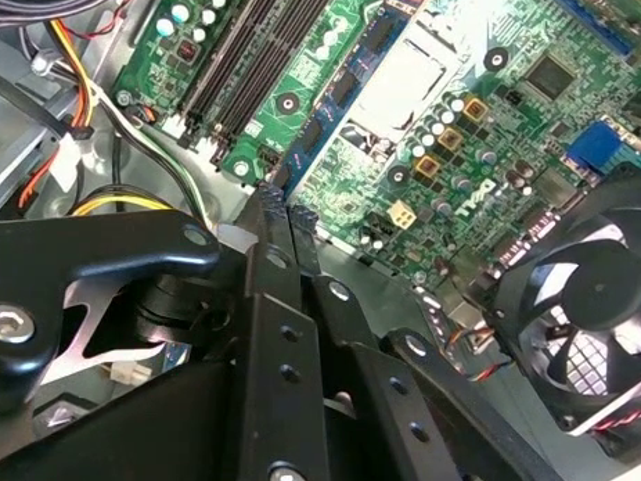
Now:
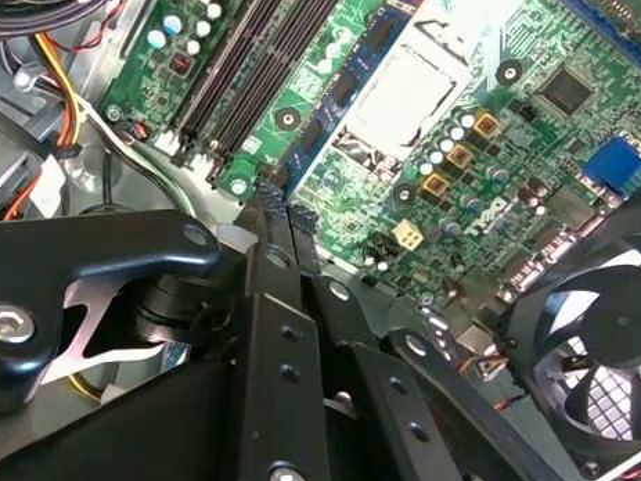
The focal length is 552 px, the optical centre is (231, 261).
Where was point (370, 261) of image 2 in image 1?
[366, 240]
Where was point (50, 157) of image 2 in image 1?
[67, 135]
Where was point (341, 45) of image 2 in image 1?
[337, 33]
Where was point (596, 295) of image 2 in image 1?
[575, 266]
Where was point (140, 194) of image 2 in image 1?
[148, 175]
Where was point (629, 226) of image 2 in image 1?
[607, 202]
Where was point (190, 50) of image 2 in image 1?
[196, 38]
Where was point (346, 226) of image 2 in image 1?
[343, 207]
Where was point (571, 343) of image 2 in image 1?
[553, 313]
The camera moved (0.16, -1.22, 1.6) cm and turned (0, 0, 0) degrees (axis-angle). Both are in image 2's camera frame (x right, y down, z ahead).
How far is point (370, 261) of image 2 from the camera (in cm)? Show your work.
Match in image 1: (366, 240)
Lens distortion: small
Corrected for the turn = (366, 240) rotated by (0, 0, 0) degrees = (366, 240)
Shift in y = 240 − 261 = -21 px
Pixels from centre = 240 − 261 = -21 px
Depth = (focal length × move down − pixels from centre × move ahead) / shift = (552 × (-1.22) − (-21) × 1.6) / (-21) = (-673.44 − (-33.6)) / (-21) = -639.84 / (-21) = 30.5 cm
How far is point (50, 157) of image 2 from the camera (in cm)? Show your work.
Match in image 1: (67, 135)
Lens distortion: small
Corrected for the turn = (67, 135) rotated by (0, 0, 0) degrees = (67, 135)
Shift in y = 135 − 157 = -22 px
Pixels from centre = 135 − 261 = -126 px
Depth = (focal length × move down − pixels from centre × move ahead) / shift = (552 × (-1.22) − (-126) × 1.6) / (-22) = (-673.44 − (-201.6)) / (-22) = -471.84 / (-22) = 21.4 cm
